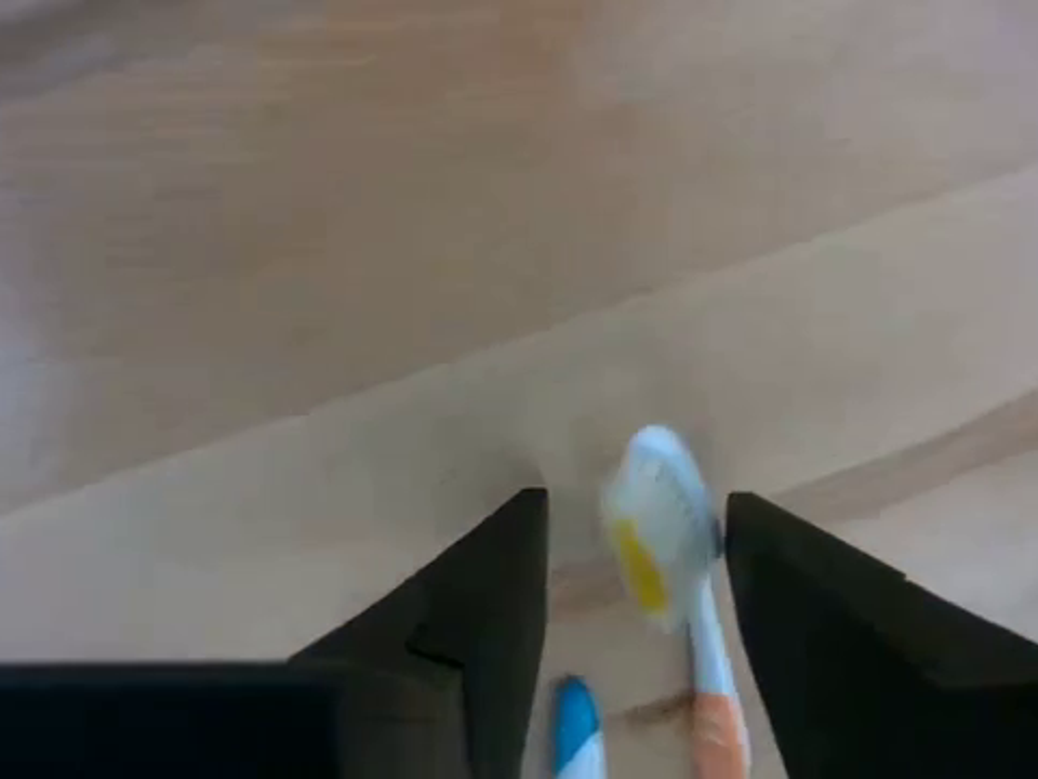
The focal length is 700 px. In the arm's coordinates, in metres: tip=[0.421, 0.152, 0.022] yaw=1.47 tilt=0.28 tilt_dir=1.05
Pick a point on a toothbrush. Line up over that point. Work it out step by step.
Toothbrush: pixel (658, 500)
Spot straight below the gripper: (639, 517)
Error right in the image: about 0.004 m
Error up in the image: about 0.002 m
Image right, in the arm's axes = (cos(yaw), sin(yaw)) = (cos(1.47), sin(1.47)) = (0.101, 0.995)
Image up, in the arm's axes = (-sin(yaw), cos(yaw)) = (-0.995, 0.101)
Move = error right * image right + error up * image up = 0.004 * (0.101, 0.995) + 0.002 * (-0.995, 0.101) = (-0.002, 0.004) m
Goal = tip + move = (0.421, 0.152) + (-0.002, 0.004) = (0.419, 0.156) m
Length of the move = sqrt((-0.002)^2 + 0.004^2) = 0.004 m
Lined up to begin with (within 0.02 m)? 0.004 < 0.02, so yes
